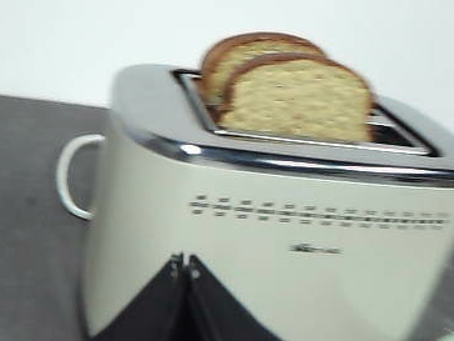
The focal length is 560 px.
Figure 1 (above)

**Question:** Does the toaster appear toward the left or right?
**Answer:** right

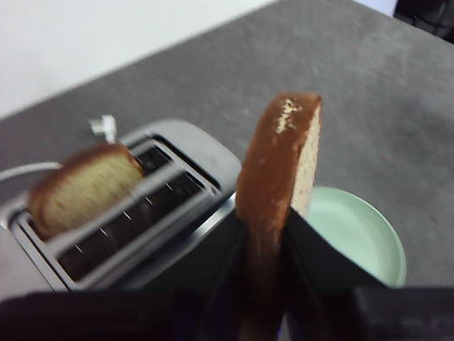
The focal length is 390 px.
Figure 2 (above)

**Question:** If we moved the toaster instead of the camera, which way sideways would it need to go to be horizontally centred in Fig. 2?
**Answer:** right

